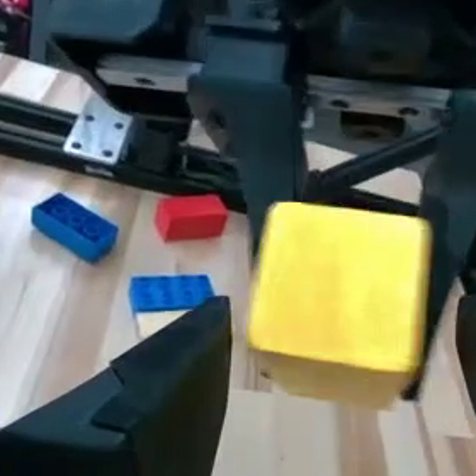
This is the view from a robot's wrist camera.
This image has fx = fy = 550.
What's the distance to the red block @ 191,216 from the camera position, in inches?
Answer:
About 20.0 in.
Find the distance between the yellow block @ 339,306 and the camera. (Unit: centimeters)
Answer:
About 10.0 cm.
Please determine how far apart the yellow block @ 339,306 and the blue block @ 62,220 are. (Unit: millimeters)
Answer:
About 417 mm.
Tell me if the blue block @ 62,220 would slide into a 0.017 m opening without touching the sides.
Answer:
No.
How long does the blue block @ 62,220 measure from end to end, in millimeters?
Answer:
About 72 mm.
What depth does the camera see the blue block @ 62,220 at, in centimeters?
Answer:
About 46.3 cm.
